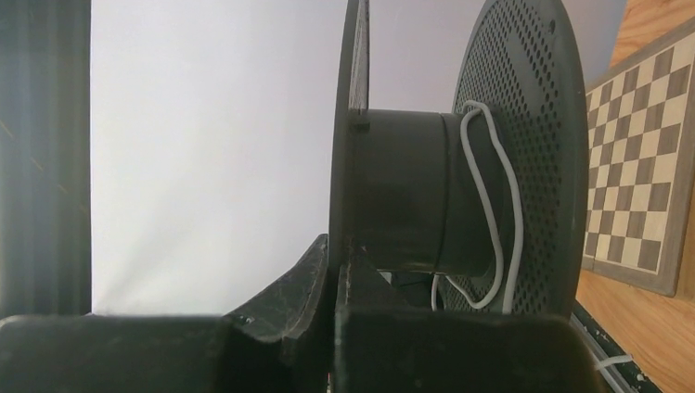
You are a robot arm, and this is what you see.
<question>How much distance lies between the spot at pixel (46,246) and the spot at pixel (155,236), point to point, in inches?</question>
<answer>approximately 22.5 in</answer>
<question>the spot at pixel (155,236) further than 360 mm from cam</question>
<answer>yes</answer>
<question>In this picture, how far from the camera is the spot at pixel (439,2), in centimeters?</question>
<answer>approximately 67.0 cm</answer>
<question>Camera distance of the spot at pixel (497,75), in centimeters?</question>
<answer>approximately 17.4 cm</answer>
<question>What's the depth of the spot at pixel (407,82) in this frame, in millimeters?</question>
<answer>approximately 704 mm</answer>
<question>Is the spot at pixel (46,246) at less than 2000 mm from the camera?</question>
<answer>yes</answer>
